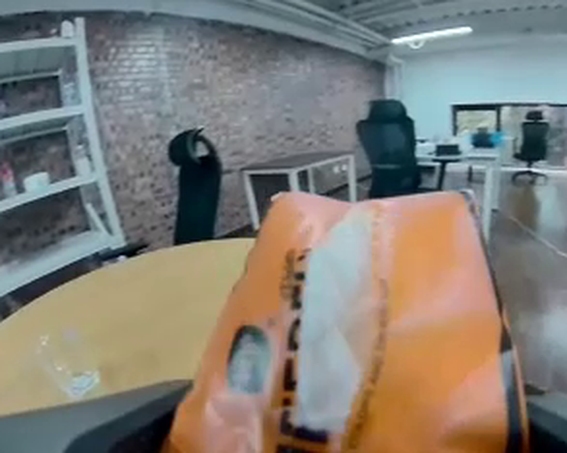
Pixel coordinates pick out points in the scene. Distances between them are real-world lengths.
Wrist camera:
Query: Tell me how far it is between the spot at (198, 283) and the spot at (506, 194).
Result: roughly 13.5 ft
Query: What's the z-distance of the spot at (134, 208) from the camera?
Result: I'd estimate 8.3 ft.
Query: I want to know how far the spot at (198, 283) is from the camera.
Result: The camera is 2.2 ft from the spot at (198, 283).
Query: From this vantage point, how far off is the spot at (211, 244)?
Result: Looks like 3.0 ft.
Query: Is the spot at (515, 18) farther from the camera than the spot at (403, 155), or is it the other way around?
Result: Looks like the spot at (515, 18).
